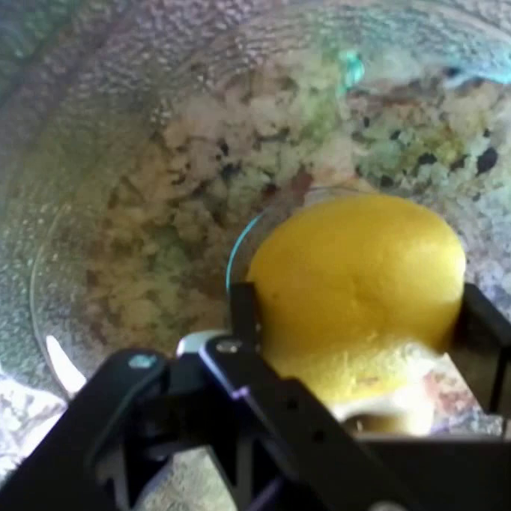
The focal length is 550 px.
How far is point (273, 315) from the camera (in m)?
0.155
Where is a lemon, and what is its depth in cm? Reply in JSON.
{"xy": [356, 270], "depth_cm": 15.0}
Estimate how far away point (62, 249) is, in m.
0.235
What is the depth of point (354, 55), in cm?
21.3
